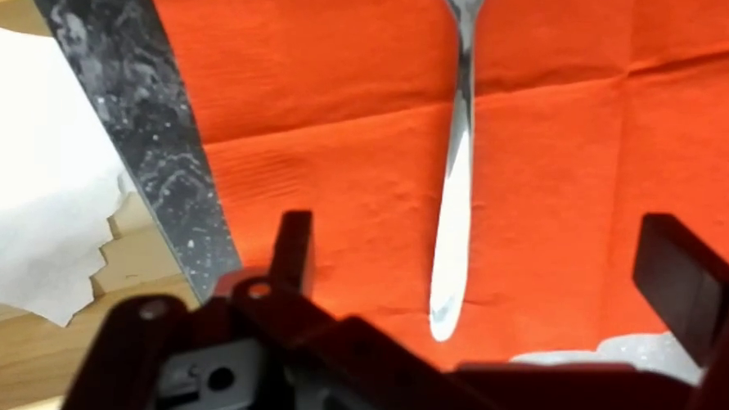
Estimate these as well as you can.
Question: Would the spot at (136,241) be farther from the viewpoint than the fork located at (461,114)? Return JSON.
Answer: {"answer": true}

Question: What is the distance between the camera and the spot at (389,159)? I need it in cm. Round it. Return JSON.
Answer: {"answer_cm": 19}

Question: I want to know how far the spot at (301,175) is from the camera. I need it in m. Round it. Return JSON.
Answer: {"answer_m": 0.19}

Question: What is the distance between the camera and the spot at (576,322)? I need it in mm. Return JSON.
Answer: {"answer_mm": 240}

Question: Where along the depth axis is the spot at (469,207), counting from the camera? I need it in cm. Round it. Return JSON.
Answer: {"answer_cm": 20}

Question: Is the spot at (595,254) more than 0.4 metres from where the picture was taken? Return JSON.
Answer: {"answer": false}

